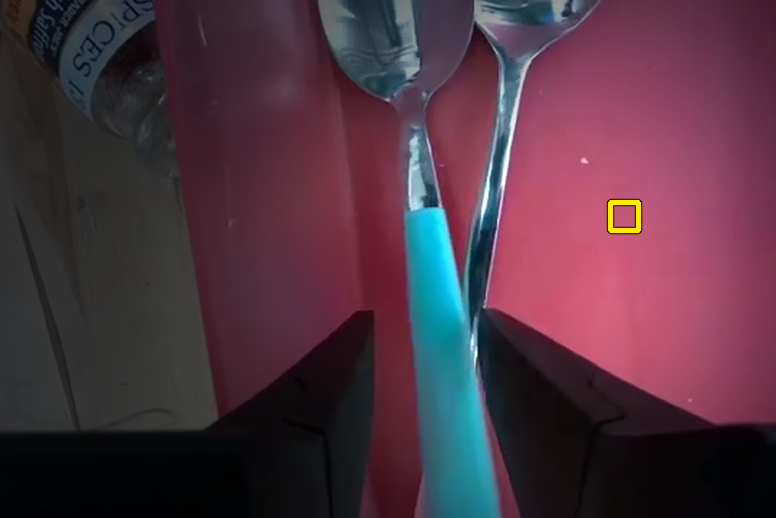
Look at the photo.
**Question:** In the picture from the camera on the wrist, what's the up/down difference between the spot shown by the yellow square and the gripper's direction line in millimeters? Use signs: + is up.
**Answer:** +22

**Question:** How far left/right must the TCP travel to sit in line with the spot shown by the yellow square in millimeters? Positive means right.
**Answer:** +51

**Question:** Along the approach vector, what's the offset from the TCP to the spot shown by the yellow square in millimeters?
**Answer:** 23

